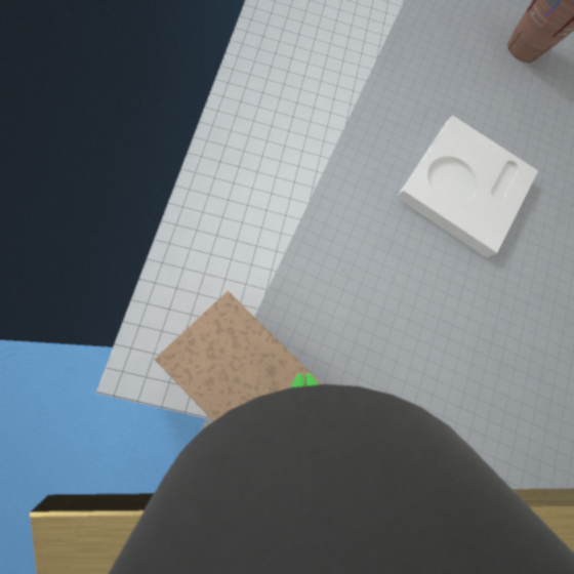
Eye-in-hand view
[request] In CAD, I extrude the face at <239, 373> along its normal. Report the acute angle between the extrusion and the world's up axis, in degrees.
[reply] 0 degrees
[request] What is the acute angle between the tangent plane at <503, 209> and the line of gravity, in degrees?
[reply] 90 degrees
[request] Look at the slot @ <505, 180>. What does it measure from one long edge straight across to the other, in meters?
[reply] 0.014 m
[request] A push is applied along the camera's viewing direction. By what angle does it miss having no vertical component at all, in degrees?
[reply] 75 degrees
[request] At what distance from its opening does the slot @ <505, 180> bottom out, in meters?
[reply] 0.004 m
